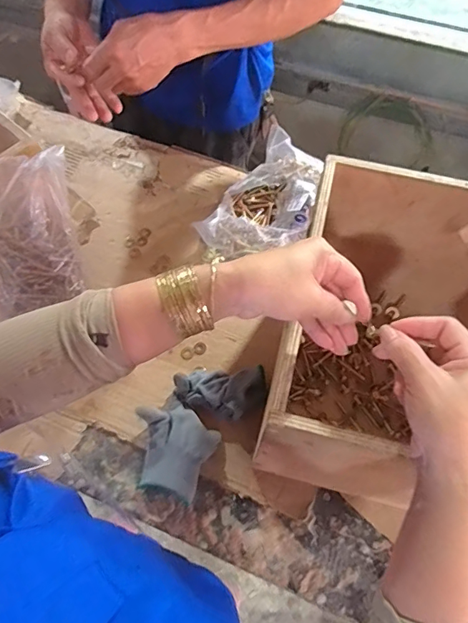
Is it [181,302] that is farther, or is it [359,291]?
[359,291]

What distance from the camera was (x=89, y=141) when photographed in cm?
88.1

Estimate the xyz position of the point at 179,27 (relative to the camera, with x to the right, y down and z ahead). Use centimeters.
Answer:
(-7.2, -37.8, 61.3)

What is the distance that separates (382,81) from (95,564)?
5.094ft

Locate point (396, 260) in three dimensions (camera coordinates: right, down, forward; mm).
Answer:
(235, -74, 669)

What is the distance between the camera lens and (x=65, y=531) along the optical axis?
267mm

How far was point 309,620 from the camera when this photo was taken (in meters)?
1.234

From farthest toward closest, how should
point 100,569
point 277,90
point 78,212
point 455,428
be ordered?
point 277,90 → point 78,212 → point 455,428 → point 100,569

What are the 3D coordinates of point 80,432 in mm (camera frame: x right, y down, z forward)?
(-210, 166, 632)

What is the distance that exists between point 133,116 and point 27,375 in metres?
0.686

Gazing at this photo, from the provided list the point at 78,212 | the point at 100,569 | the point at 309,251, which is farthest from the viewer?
the point at 78,212

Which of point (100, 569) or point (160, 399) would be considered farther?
point (160, 399)

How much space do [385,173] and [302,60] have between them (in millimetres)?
1091

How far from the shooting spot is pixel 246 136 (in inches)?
36.45

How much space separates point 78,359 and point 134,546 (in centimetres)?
13.7

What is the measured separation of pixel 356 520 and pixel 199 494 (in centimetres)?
20.2

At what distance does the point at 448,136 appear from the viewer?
2.003m

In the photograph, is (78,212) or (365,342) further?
(78,212)

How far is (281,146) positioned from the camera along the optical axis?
819 mm

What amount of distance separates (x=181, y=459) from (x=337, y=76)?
1.341m

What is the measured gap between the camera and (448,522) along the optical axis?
0.298 meters

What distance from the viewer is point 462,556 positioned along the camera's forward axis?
290 mm

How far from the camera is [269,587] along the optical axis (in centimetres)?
126.6
